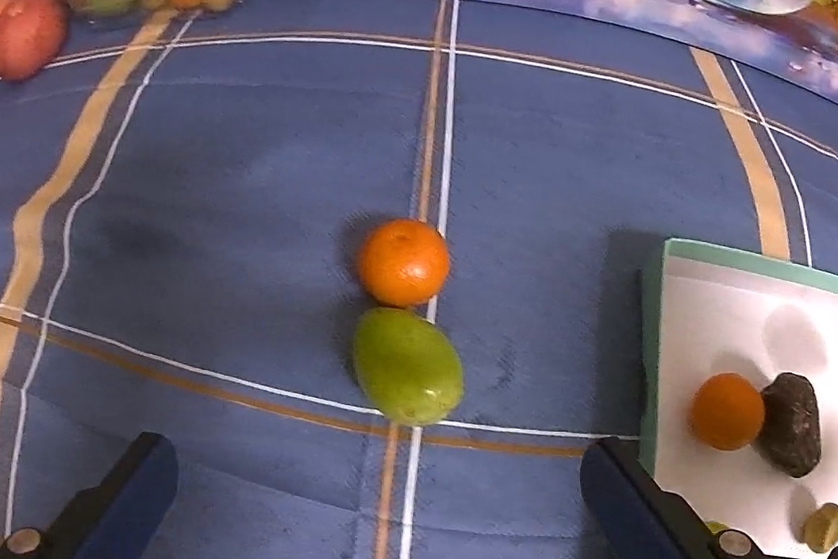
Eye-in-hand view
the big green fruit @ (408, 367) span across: 4.9 centimetres
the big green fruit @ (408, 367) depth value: 17.6 centimetres
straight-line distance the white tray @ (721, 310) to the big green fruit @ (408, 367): 17.0 centimetres
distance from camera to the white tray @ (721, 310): 20.4 centimetres
